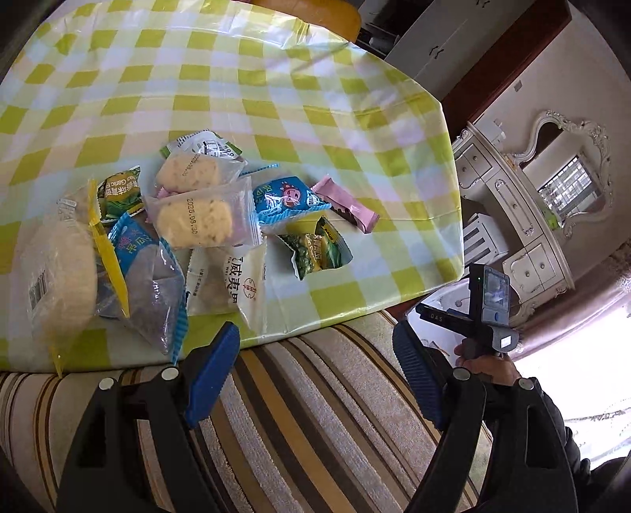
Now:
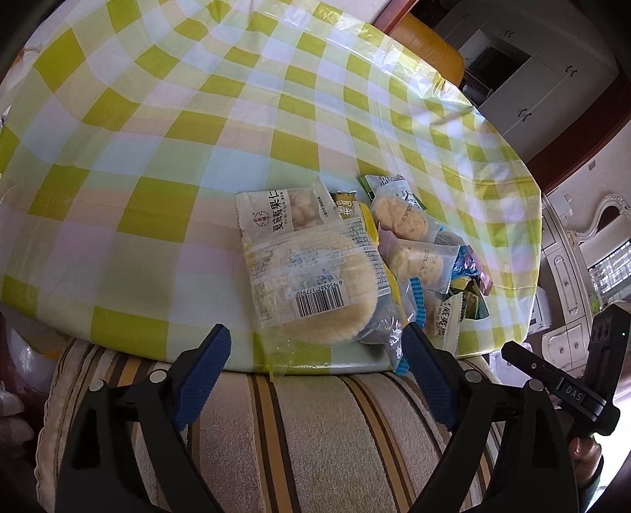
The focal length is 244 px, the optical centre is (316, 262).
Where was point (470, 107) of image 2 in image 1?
[346, 43]
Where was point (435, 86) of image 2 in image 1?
[298, 33]
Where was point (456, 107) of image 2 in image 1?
[327, 48]
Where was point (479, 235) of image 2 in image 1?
[363, 167]
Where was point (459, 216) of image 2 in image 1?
[326, 152]
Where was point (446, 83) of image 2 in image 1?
[311, 27]
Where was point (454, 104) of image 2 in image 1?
[325, 45]
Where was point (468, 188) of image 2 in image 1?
[344, 122]
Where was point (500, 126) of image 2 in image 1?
[411, 69]
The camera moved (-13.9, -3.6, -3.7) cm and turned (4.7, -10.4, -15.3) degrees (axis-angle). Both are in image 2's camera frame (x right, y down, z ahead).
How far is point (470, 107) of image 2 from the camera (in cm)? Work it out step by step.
Same point in image 1: (346, 43)
Lens distortion: too large to triangulate
Depth by eye ~ 47.5 cm
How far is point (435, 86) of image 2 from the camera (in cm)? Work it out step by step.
Same point in image 1: (298, 33)
Lens distortion: too large to triangulate
Depth by eye ~ 45.1 cm
